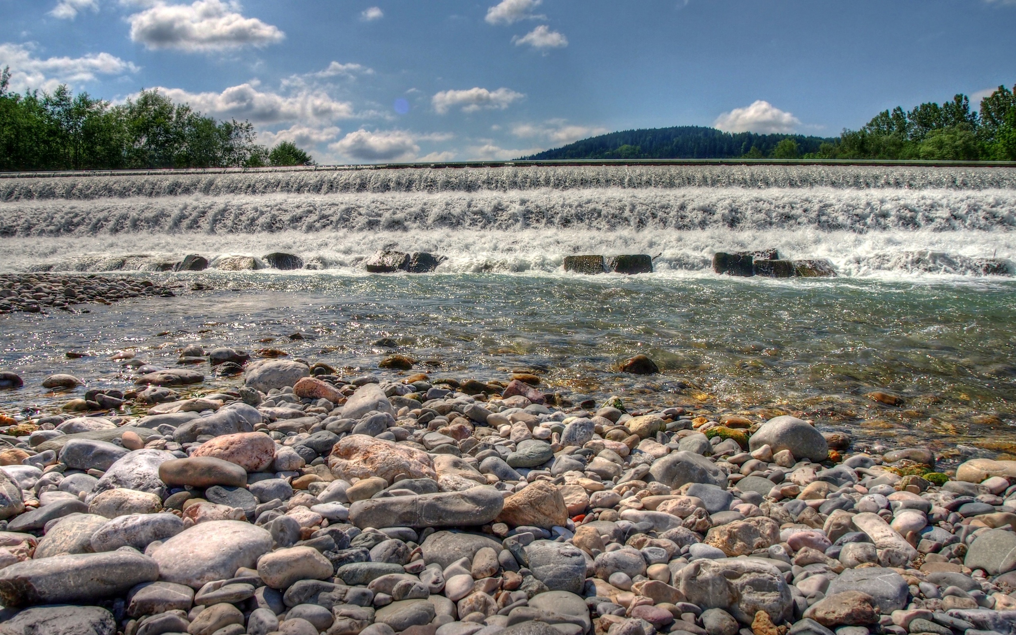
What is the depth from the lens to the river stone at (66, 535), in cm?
198.3
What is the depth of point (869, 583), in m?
1.92
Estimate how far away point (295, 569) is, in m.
1.86
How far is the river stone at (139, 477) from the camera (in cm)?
251.2
